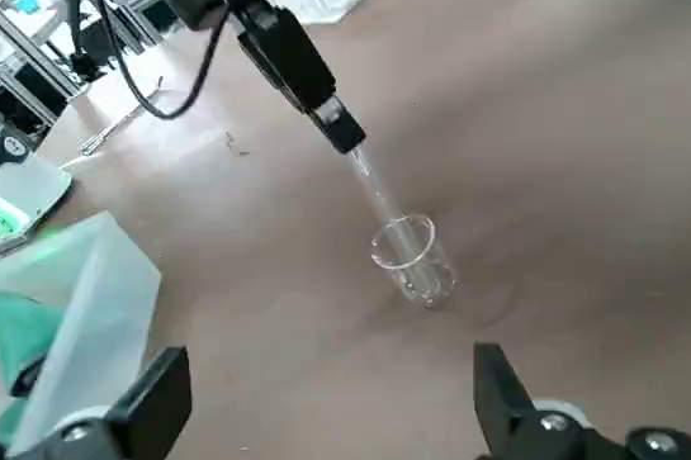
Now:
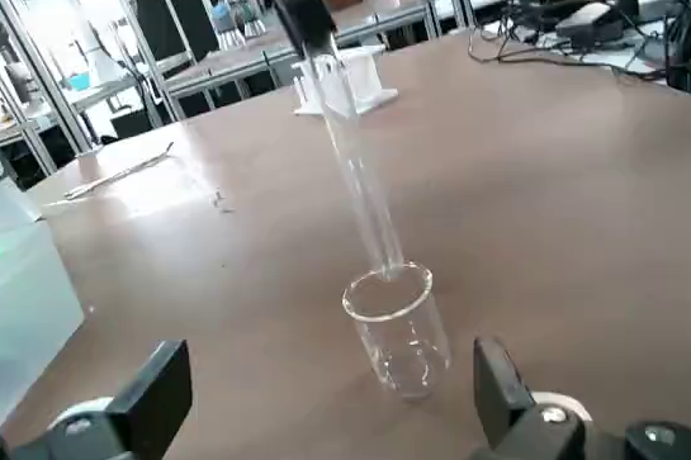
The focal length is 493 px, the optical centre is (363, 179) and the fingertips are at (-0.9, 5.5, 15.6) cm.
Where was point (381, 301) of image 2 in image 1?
[398, 250]
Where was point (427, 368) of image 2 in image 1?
[440, 284]
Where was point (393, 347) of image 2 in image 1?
[413, 271]
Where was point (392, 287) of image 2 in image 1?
[404, 233]
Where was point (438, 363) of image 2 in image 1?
[448, 279]
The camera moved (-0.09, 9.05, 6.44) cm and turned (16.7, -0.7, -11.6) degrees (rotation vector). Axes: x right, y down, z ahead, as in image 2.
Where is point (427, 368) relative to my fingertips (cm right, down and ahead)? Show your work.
In image 1: (440, 284)
Lens distortion: small
Corrected for the turn = (440, 284) rotated by (-16.7, 0.7, 11.6) degrees = (415, 465)
Shift in y = 465 - 368 = 97 px
Pixels from centre = 465 - 179 = 286 px
Depth = (focal length * move down - pixels from centre * move ahead) / shift = (493 * 9.05 - 286 * 6.44) / 97 = (4461.65 - 1841.84) / 97 = 2619.81 / 97 = 27.0 cm
Right of the camera = (x - centre x) * depth / focal length = (427 - 363) * 27.0 / 493 = 3.5 cm
Down from the camera = (y - centre y) * depth / focal length = (368 - 179) * 27.0 / 493 = 10.4 cm
From the fingertips = (right, down, depth) - fingertips = (3.5, 10.4, 27.0) - (-0.9, 5.5, 15.6) = (4.4, 4.9, 11.4) cm
Between the fingers? no
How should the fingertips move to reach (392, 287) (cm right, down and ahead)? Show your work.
In image 1: (404, 233)
Lens distortion: small
Corrected for the turn = (404, 233) rotated by (-16.7, 0.7, 11.6) degrees = (386, 396)
Shift in y = 396 - 287 = 109 px
Pixels from centre = 396 - 179 = 217 px
Depth = (focal length * move down - pixels from centre * move ahead) / shift = (493 * 9.05 - 217 * 6.44) / 109 = (4461.65 - 1397.48) / 109 = 3064.17 / 109 = 28.1 cm
Right of the camera = (x - centre x) * depth / focal length = (392 - 363) * 28.1 / 493 = 1.7 cm
Down from the camera = (y - centre y) * depth / focal length = (287 - 179) * 28.1 / 493 = 6.2 cm
From the fingertips = (right, down, depth) - fingertips = (1.7, 6.2, 28.1) - (-0.9, 5.5, 15.6) = (2.6, 0.7, 12.5) cm
Between the fingers? no
